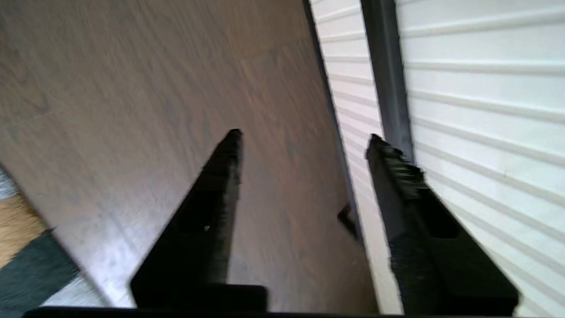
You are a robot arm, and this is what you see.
The spot at pixel 110,270 closer than 0.3 meters to the lens? Answer: no
What's the straight distance from the spot at pixel 125,178 over to the spot at pixel 24,260, in m? Answer: 0.198 meters
The spot at pixel 162,14 or the spot at pixel 337,190: which one is nearer the camera? Answer: the spot at pixel 162,14
Give me the range from the camera to the spot at pixel 24,260. Measure in m. Answer: 0.445 meters
What's the distance to the spot at pixel 38,154 from the camera position, in m? Answer: 0.413 meters
